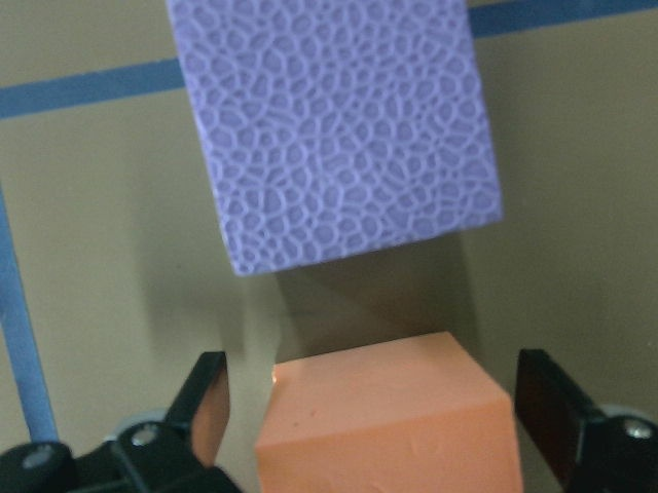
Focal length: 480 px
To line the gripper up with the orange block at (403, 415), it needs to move 0.5 centimetres to the right.
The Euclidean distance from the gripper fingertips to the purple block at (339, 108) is 9.1 centimetres.
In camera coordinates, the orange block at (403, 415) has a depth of 11.0 centimetres.
